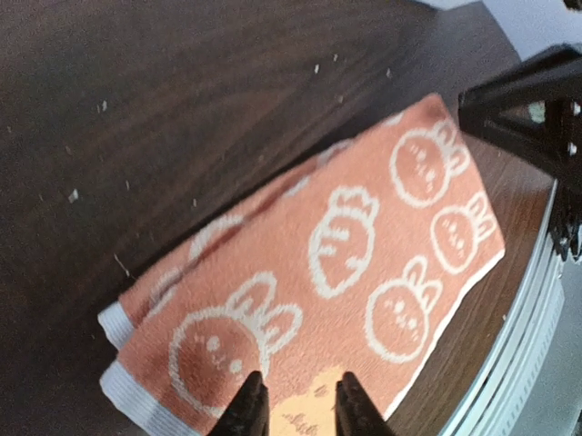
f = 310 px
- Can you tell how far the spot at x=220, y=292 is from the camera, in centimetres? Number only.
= 12.4
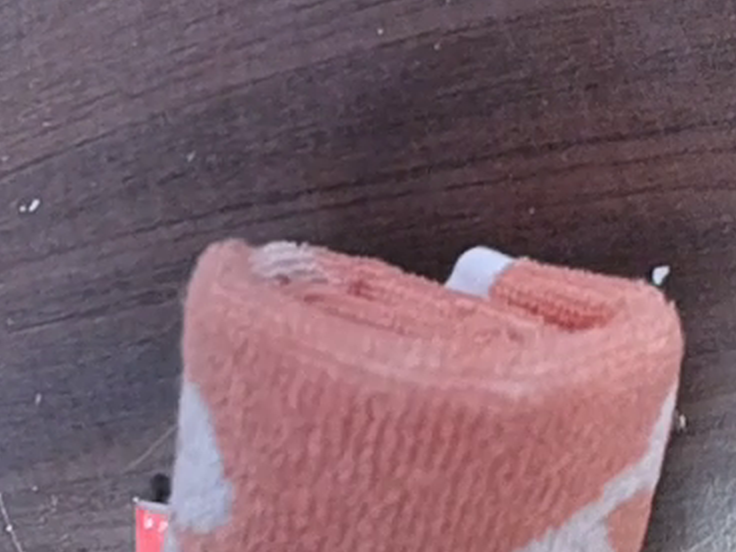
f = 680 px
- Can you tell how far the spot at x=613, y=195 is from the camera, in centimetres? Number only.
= 11.1
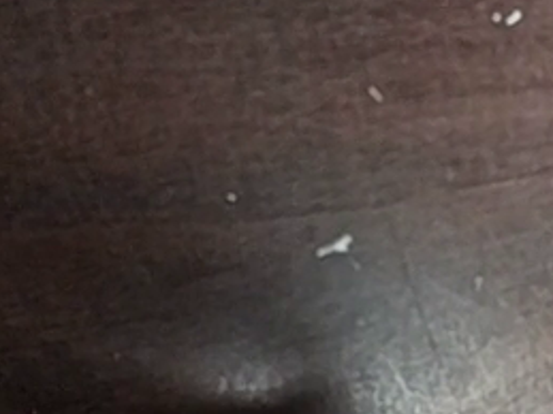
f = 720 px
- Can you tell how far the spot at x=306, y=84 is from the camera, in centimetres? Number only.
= 10.2
